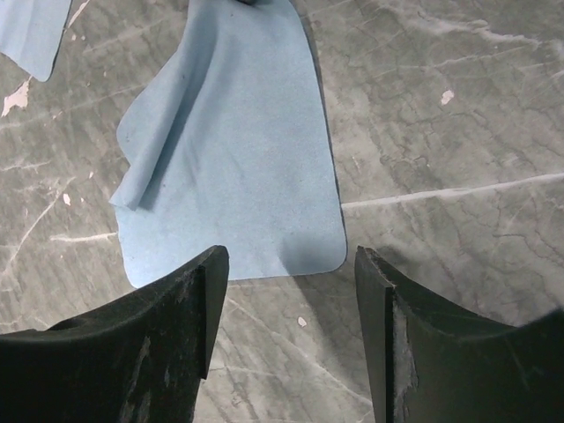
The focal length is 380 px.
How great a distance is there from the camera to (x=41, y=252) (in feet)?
0.87

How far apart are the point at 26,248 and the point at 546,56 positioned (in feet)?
1.03

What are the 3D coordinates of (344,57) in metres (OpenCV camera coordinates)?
(0.025, -0.061, 0.150)

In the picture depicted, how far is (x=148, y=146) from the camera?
0.20 m

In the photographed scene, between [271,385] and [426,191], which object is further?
[271,385]

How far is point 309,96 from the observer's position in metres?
0.16

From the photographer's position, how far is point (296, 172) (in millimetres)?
164

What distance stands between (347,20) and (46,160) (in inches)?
8.30

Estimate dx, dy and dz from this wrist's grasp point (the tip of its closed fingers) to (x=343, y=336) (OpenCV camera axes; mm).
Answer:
(22, 34, 10)

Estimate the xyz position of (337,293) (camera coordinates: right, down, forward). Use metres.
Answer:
(0.024, 0.034, 0.159)

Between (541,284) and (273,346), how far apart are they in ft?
0.37

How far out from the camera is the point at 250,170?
0.18 metres

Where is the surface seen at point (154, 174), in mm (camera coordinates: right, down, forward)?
(-66, -20, 204)

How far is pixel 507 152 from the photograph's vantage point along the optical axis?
0.12 meters

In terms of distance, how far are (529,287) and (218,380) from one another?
0.486 ft

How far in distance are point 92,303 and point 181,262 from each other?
0.08m

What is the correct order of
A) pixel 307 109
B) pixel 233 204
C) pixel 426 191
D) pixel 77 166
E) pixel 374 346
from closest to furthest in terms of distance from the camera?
pixel 374 346 → pixel 426 191 → pixel 307 109 → pixel 233 204 → pixel 77 166

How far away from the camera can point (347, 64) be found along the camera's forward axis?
15.0cm

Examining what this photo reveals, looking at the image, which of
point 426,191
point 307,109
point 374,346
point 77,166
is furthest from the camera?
point 77,166

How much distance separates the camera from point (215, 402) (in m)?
0.20

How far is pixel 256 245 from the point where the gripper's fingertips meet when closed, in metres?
0.03

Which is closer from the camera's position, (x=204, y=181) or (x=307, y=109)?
(x=307, y=109)

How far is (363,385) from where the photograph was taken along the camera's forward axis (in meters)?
0.16

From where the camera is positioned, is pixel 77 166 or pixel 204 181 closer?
pixel 204 181

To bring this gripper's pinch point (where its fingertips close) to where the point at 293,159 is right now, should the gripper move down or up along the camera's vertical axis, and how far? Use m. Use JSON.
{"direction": "up", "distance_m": 0.040}

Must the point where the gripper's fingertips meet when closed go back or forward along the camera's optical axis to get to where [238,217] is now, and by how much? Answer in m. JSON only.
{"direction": "forward", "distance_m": 0.032}

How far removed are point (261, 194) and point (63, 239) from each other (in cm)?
15.2
